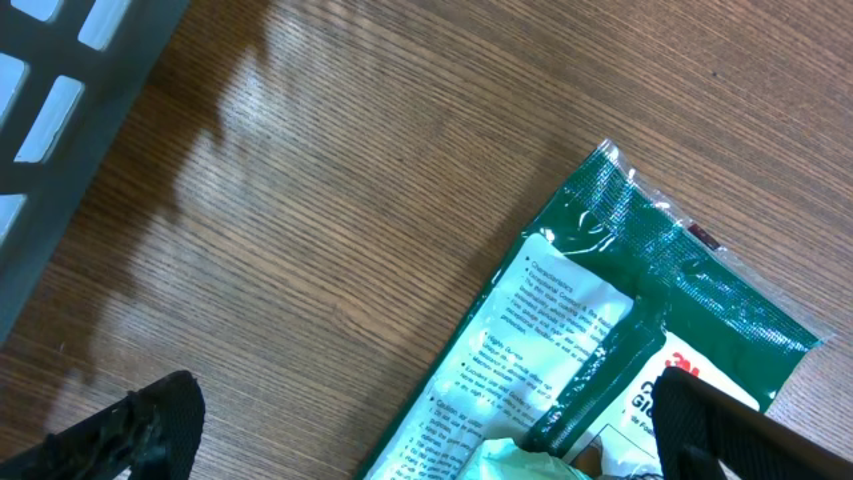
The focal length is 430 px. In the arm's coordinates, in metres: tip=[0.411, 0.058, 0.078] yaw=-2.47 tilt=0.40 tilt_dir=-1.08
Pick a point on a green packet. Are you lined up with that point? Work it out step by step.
Green packet: pixel (617, 299)
Going straight down, the gripper lands at: (408, 308)
Offset right in the image ≈ 0.086 m
Offset up in the image ≈ 0.005 m
Image right, in the arm's axes = (cos(yaw), sin(yaw)) = (cos(-2.47), sin(-2.47)) = (-0.783, -0.622)
Image up, in the arm's axes = (-sin(yaw), cos(yaw)) = (0.622, -0.783)
Move = offset right × image right + offset up × image up = 0.086 × (-0.783, -0.622) + 0.005 × (0.622, -0.783) = (-0.064, -0.057) m
Goal = tip + move = (0.411, 0.058) + (-0.064, -0.057) = (0.347, 0.001) m
Length of the move = √((-0.064)² + (-0.057)²) = 0.086 m
Lined up (within 0.02 m)? 0.086 ≥ 0.02, so no
